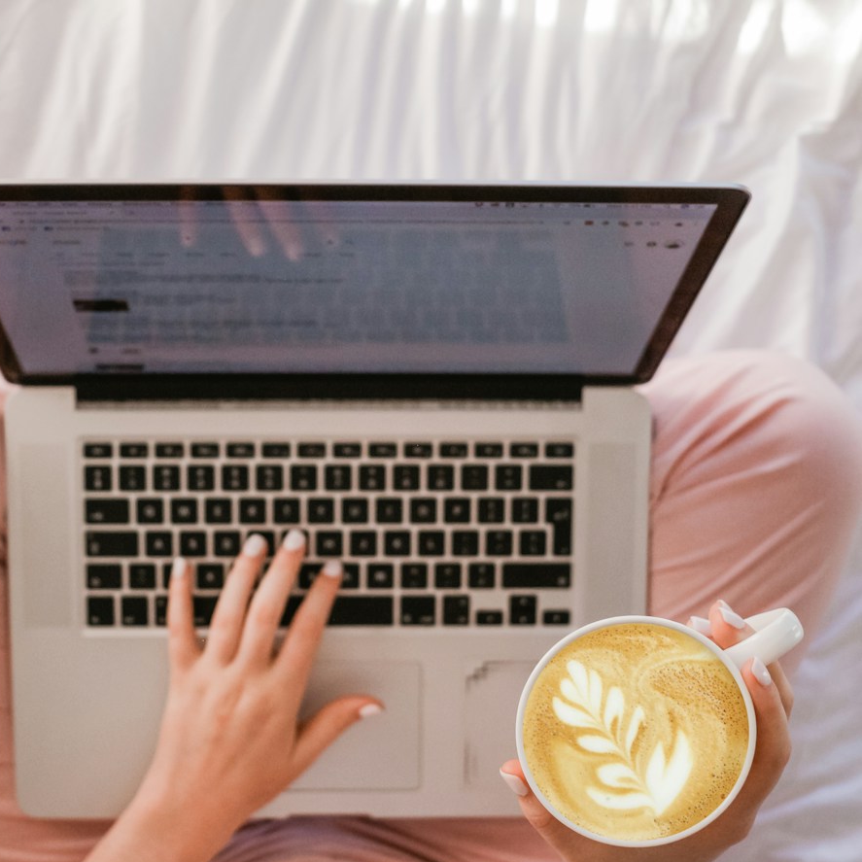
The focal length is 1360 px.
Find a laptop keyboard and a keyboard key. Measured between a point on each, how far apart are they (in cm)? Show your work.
Laptop keyboard: at (346, 514), depth ≈ 73.3 cm
Keyboard key: at (534, 575), depth ≈ 73.6 cm
Offset in the image plane ≈ 10.7 cm
Depth offset = 73.6 − 73.3 = 0.3 cm
Straight-line distance = √(offset in the image plane² + depth offset²) = √(10.7² + 0.3²) = 10.7 cm
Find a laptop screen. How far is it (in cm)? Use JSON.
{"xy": [332, 275], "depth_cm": 67.7}
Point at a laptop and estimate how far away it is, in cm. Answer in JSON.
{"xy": [329, 440], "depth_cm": 73.0}
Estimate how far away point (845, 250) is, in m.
0.83
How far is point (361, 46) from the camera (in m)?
0.81
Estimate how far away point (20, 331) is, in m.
0.71
